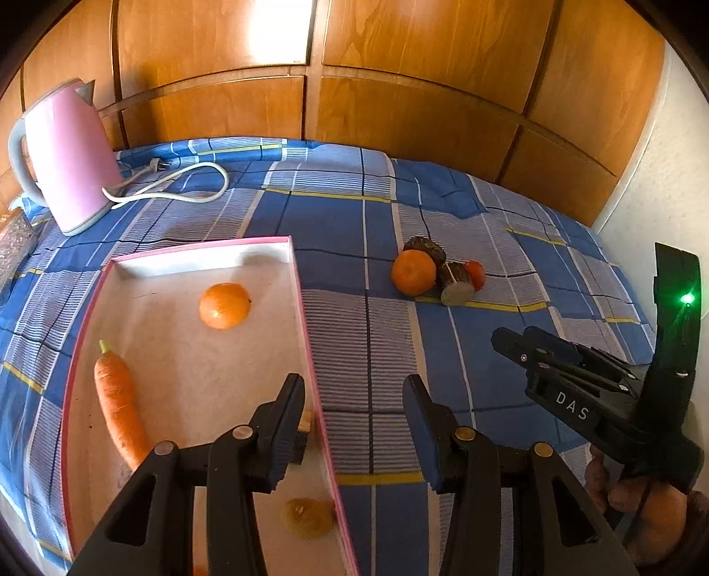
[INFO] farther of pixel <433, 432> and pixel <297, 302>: pixel <297, 302>
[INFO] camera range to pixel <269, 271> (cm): 23.1
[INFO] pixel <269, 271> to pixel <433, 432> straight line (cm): 19.6
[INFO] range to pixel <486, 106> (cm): 33.1
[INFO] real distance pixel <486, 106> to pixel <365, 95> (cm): 21.2
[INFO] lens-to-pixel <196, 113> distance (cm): 31.7
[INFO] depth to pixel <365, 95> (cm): 33.4
